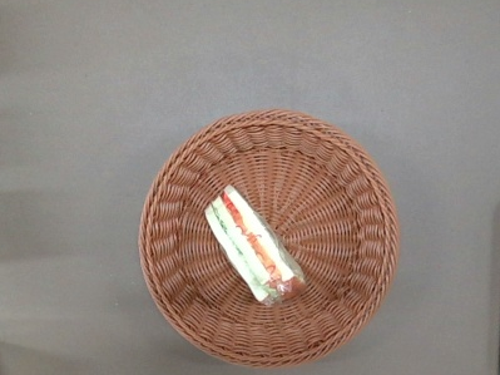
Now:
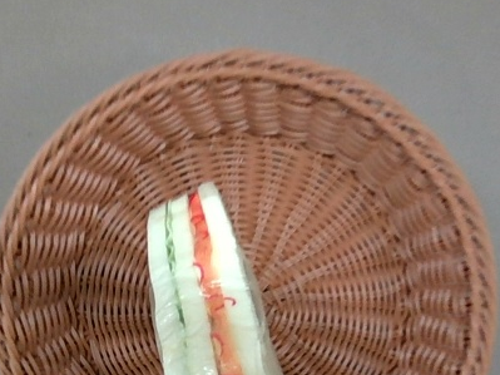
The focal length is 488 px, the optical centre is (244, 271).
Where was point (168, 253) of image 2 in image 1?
[222, 226]
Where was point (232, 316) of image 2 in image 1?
[261, 242]
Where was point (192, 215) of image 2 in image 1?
[226, 204]
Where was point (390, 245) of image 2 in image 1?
[332, 180]
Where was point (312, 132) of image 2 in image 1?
[269, 140]
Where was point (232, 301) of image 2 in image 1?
[259, 236]
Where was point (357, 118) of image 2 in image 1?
[287, 128]
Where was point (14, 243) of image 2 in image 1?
[149, 250]
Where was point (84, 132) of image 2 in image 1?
[162, 185]
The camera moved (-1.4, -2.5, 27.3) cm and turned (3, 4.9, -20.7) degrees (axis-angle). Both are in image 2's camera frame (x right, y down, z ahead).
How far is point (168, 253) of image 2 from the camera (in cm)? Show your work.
Match in image 1: (222, 226)
Lens distortion: small
Corrected for the turn = (222, 226) rotated by (-3, -4.9, 20.7) degrees = (194, 239)
Disparity in x = 194 - 168 = 26 px
Pixels from centre = 194 - 244 = -50 px
Depth = (focal length * move right - pixels from centre * move ahead) / disparity = (488 * (-1.4) - (-50) * 27.3) / 26 = (-683.2 - (-1365)) / 26 = 681.8 / 26 = 26.2 cm
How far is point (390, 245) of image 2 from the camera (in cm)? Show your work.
Match in image 1: (332, 180)
Lens distortion: small
Corrected for the turn = (332, 180) rotated by (-3, -4.9, 20.7) degrees = (311, 235)
Disparity in x = 311 - 390 = -79 px
Pixels from centre = 311 - 244 = 67 px
Depth = (focal length * move right - pixels from centre * move ahead) / disparity = (488 * (-1.4) - 67 * 27.3) / (-79) = (-683.2 - 1829.1) / (-79) = -2512.3 / (-79) = 31.8 cm
